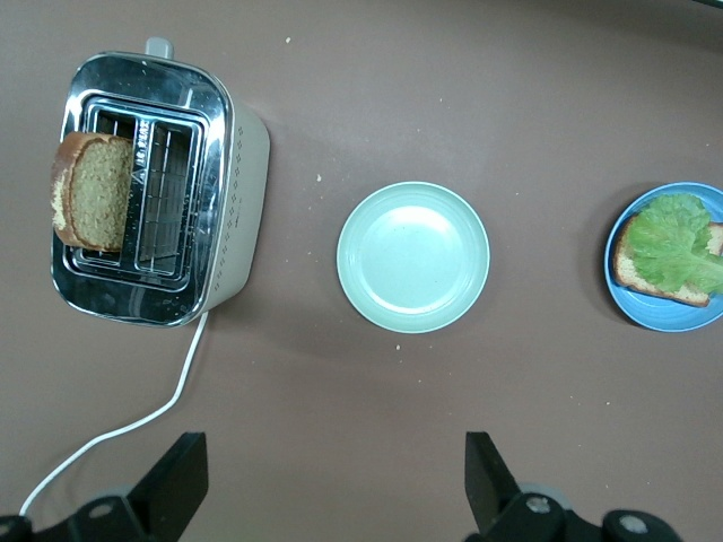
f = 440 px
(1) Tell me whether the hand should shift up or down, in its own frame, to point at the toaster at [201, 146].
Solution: Up.
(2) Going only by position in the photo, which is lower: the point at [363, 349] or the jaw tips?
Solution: The jaw tips.
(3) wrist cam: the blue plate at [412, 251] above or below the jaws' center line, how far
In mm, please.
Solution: 57 mm up.
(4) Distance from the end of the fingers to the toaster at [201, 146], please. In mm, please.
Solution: Around 325 mm.
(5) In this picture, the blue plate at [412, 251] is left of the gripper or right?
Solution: Right.
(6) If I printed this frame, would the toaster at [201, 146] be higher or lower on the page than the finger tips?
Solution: Higher.
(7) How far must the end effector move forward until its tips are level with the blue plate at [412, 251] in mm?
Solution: Around 428 mm.
